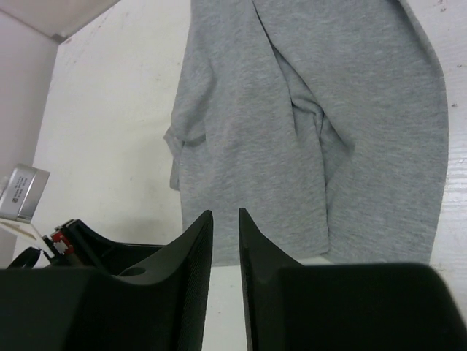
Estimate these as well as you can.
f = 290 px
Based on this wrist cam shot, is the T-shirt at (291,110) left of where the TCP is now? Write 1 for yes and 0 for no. 0
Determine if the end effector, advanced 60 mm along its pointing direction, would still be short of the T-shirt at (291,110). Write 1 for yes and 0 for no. 1
